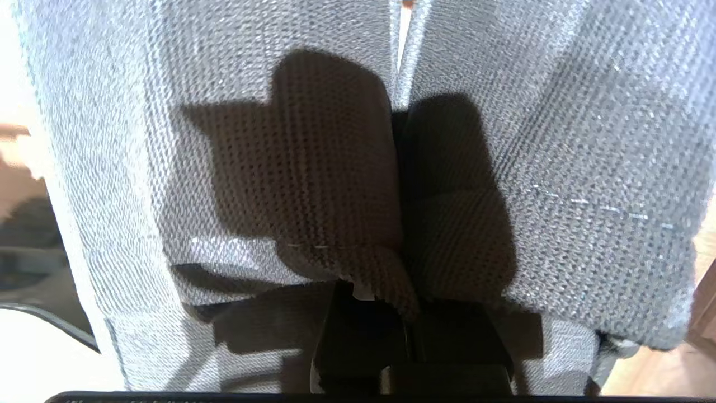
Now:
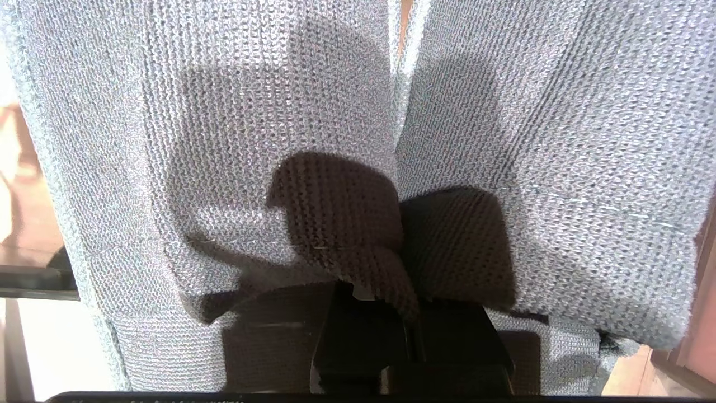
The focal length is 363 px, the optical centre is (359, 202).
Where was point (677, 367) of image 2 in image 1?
[704, 335]
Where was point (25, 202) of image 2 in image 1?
out of view
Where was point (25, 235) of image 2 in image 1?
out of view
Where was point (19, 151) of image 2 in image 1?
out of view
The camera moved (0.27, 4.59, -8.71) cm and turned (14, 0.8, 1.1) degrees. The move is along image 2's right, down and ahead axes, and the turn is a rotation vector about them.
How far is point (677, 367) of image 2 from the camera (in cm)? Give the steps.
In image 1: (704, 335)
Lens distortion: small
Corrected for the turn = (704, 335) rotated by (-14, -0.8, -1.1) degrees = (742, 437)
Shift in y = 437 - 367 = 70 px
Pixels from centre = 437 - 202 = 235 px
Depth = (focal length · move down - pixels from centre · move ahead) / shift = (363 · 4.59 - 235 · (-8.71)) / 70 = (1666.17 - (-2046.85)) / 70 = 3713.02 / 70 = 53.0 cm
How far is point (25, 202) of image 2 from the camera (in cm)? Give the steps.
In image 1: out of view, so can't triangulate
Depth ≈ 51.8 cm
